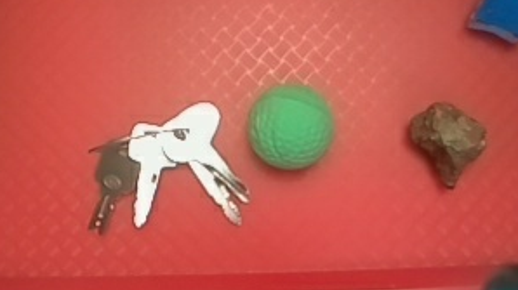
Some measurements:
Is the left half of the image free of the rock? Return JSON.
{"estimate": "yes"}
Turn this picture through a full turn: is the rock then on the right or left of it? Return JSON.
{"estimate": "right"}
